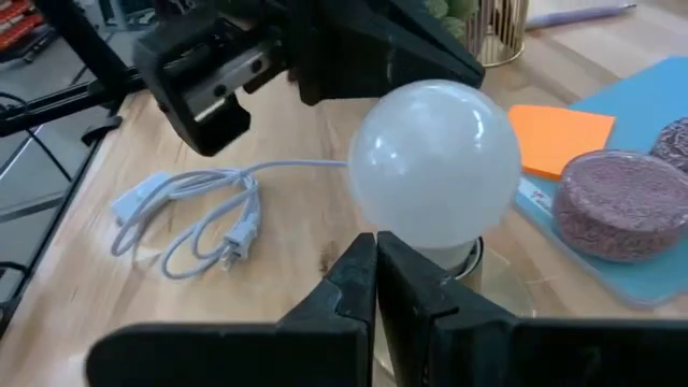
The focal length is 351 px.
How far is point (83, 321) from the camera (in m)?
0.281
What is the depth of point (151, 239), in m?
0.326
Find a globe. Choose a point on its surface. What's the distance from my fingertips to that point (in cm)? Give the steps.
Where the fingertips would meet: pixel (377, 253), depth ≈ 10.9 cm
Globe: pixel (436, 161), depth ≈ 11.1 cm
Forward = object depth - fingertip depth = 11.1 - 10.9 = 0.2 cm
Right of the fingertips ≈ 1.9 cm
Down from the fingertips ≈ -2.9 cm
Total distance = √(forward² + right² + down²) = √(0.2² + 1.9² + (-2.9)²) = 3.5 cm
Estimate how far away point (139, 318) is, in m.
0.268
